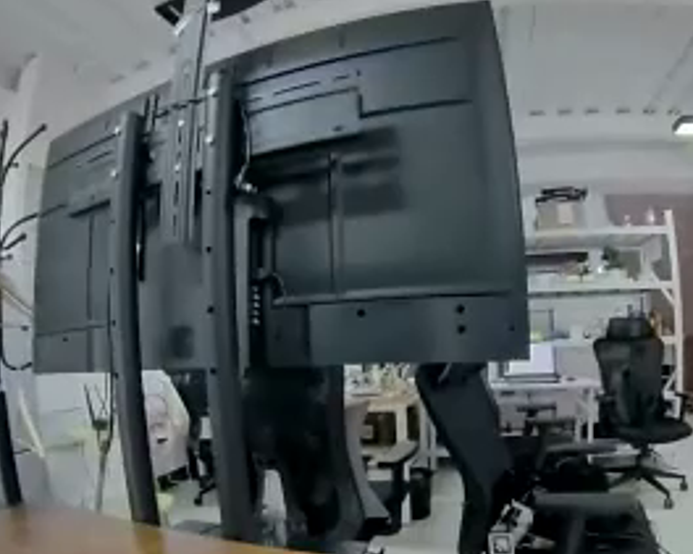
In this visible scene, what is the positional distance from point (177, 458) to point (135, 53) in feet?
9.172

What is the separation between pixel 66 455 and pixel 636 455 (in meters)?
3.365

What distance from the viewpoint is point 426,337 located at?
550 millimetres

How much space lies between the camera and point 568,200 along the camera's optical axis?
9.260ft

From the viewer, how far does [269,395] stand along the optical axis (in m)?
1.105

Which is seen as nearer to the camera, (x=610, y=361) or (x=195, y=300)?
(x=195, y=300)

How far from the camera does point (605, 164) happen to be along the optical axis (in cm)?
296.5

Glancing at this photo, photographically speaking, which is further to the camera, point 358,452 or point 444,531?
point 444,531

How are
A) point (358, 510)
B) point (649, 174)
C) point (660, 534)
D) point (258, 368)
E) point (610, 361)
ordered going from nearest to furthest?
point (258, 368) < point (358, 510) < point (660, 534) < point (610, 361) < point (649, 174)

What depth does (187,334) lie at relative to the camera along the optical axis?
67.1 centimetres

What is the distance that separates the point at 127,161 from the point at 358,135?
0.416 m

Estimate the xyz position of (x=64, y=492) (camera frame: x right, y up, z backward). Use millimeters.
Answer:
(-1494, -1020, -1598)

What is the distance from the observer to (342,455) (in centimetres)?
99.3

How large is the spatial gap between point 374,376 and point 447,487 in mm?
924

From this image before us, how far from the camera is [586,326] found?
2806mm

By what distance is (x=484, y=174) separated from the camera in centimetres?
59.9

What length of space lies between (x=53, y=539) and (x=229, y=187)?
62.6 centimetres

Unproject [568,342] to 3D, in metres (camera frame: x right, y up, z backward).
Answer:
(1.585, -0.409, -2.566)

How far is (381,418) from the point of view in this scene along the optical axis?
7.290 feet

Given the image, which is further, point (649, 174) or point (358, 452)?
point (649, 174)

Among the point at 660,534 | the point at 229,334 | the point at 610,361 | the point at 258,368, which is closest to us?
the point at 229,334

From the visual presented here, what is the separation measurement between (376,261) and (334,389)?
20.29 inches

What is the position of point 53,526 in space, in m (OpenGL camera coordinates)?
(-0.523, -0.397, -0.507)
